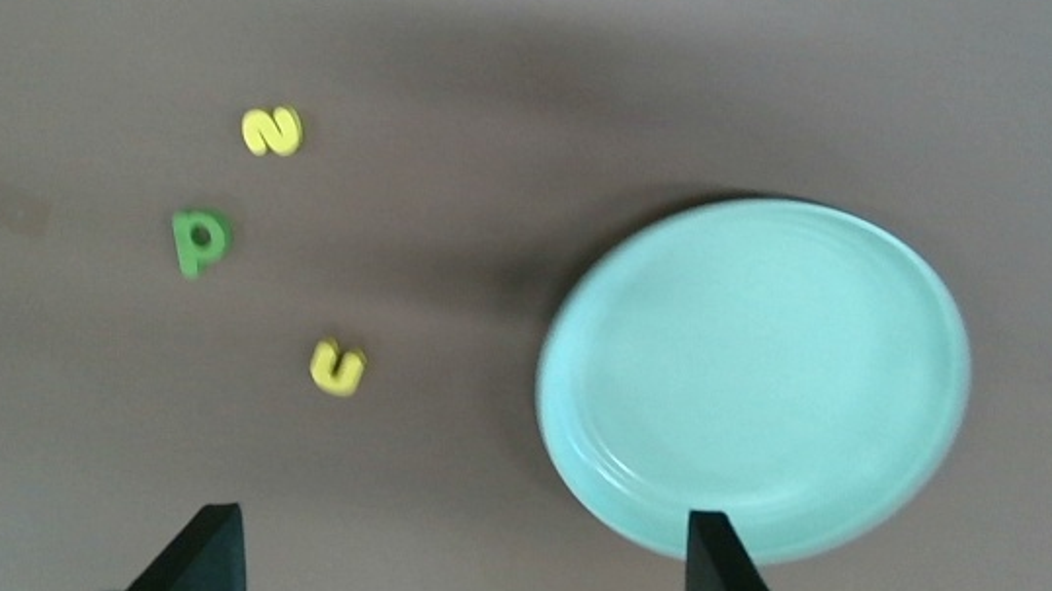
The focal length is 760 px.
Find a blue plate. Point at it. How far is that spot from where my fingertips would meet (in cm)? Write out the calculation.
Where the fingertips would meet: pixel (472, 529), depth ≈ 16.4 cm
Blue plate: pixel (758, 363), depth ≈ 36.6 cm
Ahead = object depth - fingertip depth = 36.6 - 16.4 = 20.2 cm
Right of the fingertips ≈ 12.5 cm
Down from the fingertips ≈ -0.7 cm
Total distance = sqrt(ahead^2 + right^2 + down^2) = sqrt(20.2^2 + 12.5^2 + (-0.7)^2) = 23.8 cm
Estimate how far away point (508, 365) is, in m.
0.377
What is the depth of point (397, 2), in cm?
31.5
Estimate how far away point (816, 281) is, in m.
0.349
